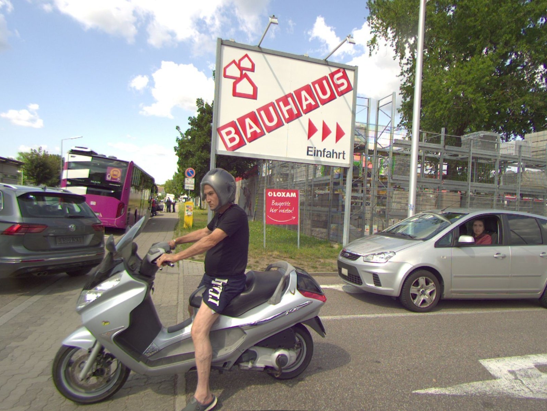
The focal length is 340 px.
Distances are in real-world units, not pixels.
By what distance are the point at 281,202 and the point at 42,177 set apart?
145 ft

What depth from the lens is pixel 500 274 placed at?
5246 millimetres

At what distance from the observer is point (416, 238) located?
5.21m

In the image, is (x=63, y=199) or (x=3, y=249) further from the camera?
(x=63, y=199)

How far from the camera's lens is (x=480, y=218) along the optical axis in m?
5.83

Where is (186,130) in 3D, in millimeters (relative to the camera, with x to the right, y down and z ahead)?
(-6063, -5044, 23704)

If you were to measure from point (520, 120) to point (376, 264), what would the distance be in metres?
23.2

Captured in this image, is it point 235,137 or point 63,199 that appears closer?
point 63,199

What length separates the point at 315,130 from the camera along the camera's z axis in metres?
9.85

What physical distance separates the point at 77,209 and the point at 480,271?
681 centimetres

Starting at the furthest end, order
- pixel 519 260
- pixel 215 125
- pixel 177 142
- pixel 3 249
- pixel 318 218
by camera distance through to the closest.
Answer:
pixel 177 142, pixel 318 218, pixel 215 125, pixel 519 260, pixel 3 249

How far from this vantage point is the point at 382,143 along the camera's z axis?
37.3 feet

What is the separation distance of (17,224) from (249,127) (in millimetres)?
5790

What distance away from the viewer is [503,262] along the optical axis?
530cm

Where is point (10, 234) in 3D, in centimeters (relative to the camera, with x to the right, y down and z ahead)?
(-383, 41, 496)

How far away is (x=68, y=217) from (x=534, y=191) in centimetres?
1658

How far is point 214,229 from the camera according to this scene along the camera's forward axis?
2.38 metres

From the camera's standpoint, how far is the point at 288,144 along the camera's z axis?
31.5 feet

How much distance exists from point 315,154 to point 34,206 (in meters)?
6.87

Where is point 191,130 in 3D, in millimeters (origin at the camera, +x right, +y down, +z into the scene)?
(-5663, -4950, 23353)

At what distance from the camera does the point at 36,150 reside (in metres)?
41.3

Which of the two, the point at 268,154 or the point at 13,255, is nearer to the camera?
the point at 13,255

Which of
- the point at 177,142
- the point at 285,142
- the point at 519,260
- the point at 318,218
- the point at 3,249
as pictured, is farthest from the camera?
the point at 177,142
